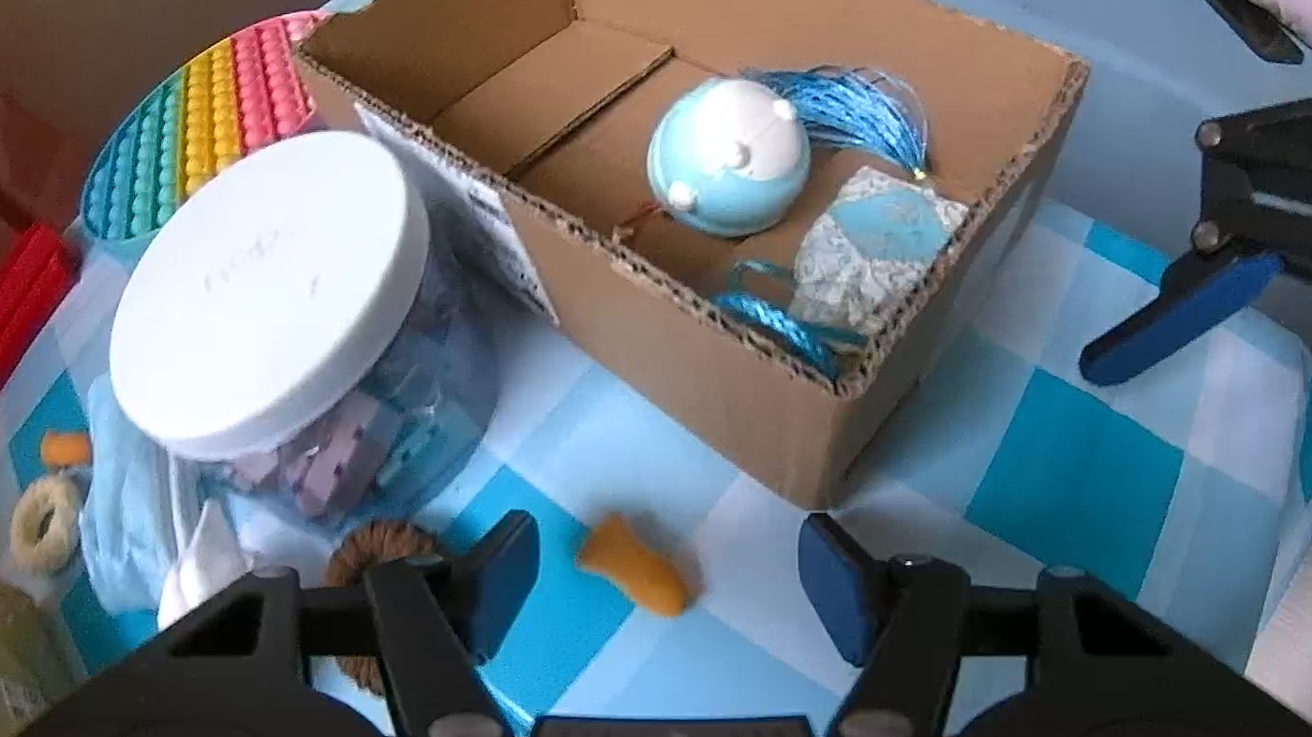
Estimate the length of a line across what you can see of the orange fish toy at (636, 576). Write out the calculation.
Actual size ~ 2.9 cm
Endpoints: (590, 533), (678, 614)
Size in pixels = sqrt((678 - 590)**2 + (614 - 533)**2) = 120 px
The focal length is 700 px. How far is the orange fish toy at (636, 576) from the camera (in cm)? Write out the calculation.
Depth = focal length * actual size / size in pixels = 700 * 2.9 / 120 = 16.9 cm
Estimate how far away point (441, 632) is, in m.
0.082
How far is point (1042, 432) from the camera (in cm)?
17.9
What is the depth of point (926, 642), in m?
0.077
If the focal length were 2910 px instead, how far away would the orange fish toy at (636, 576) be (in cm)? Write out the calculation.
Depth = focal length * actual size / size in pixels = 2910 * 2.9 / 120 = 70.3 cm
